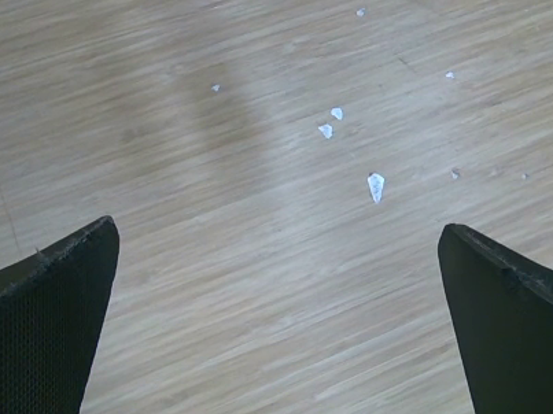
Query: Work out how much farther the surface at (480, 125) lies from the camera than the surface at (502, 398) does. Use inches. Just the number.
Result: 7.1
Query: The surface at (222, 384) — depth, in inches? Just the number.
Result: 11.6
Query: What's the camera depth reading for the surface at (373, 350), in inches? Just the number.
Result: 12.2
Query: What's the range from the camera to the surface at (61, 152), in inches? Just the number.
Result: 9.8
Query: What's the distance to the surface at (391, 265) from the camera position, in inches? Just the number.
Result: 11.8
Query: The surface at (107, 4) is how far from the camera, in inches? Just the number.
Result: 9.4
